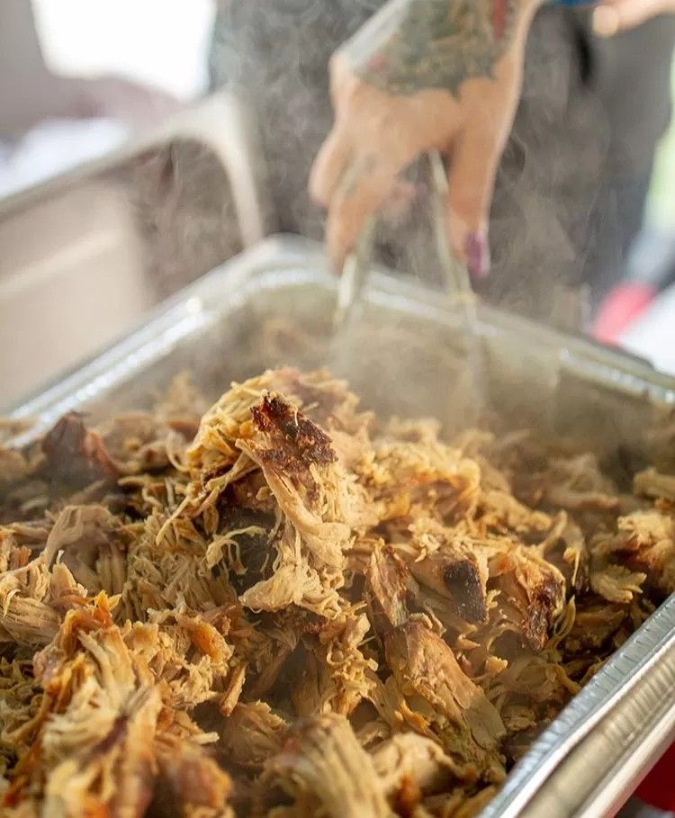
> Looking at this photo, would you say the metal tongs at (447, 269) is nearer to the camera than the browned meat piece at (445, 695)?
no
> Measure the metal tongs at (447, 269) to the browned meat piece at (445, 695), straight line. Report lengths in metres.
It comes to 0.277 metres.
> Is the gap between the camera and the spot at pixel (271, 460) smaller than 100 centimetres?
yes
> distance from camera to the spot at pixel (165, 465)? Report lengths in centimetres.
64.5 centimetres, roughly.
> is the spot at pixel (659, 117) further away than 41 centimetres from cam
yes
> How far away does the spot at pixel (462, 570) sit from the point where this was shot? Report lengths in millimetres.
Depth: 580 millimetres.
